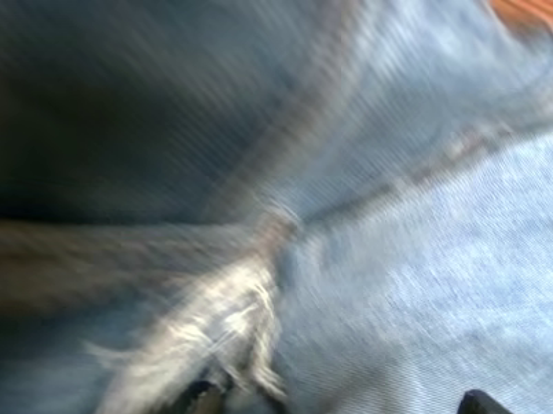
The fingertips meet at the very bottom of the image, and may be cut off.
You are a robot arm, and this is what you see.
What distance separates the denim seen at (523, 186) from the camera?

19.1 centimetres.

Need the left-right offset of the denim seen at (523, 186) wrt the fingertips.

Right by 7.8 centimetres.

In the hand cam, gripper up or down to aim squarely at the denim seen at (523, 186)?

Up.

